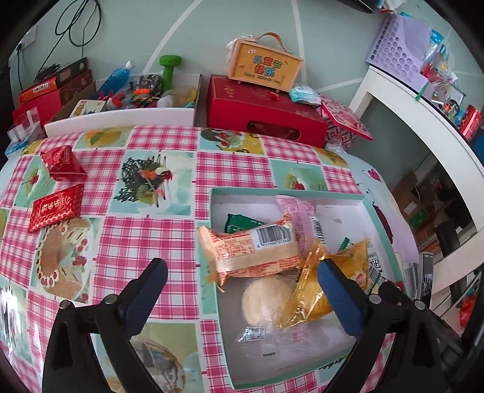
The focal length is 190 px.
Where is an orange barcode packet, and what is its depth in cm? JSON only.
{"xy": [261, 251], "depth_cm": 16.1}
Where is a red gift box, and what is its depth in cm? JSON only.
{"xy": [244, 107], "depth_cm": 39.3}
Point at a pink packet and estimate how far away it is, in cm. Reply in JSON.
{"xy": [301, 210], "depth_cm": 23.0}
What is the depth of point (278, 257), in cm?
16.4
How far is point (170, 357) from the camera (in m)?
0.13
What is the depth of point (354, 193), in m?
0.35
